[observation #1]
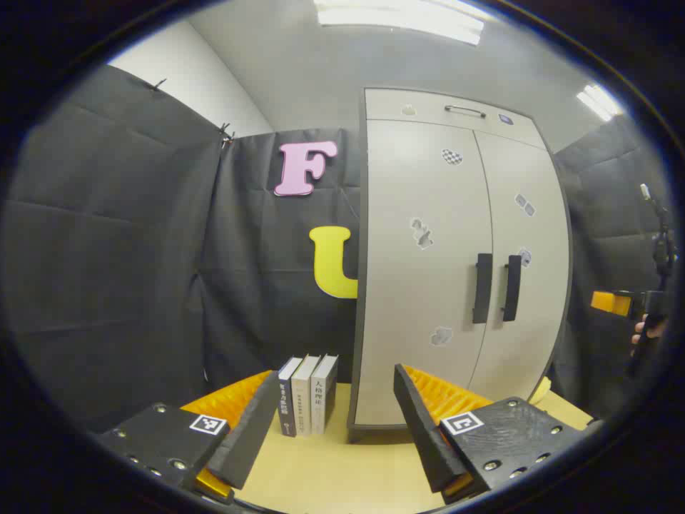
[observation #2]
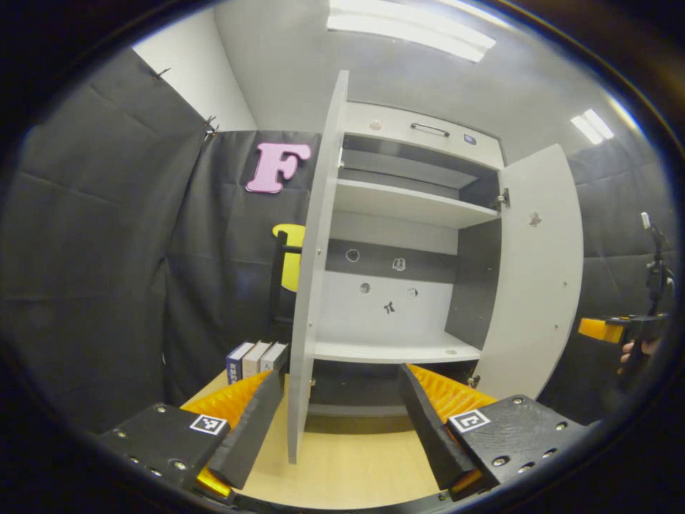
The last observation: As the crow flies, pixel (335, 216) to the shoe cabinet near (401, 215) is 9.9 inches.
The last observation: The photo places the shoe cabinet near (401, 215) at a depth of 31.8 inches.
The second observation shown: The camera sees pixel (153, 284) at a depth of 31.4 inches.
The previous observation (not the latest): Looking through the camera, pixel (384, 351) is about 17.4 inches away.
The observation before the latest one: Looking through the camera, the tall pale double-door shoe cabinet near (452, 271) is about 17.2 inches away.
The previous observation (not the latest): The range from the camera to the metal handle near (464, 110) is 17.3 inches.
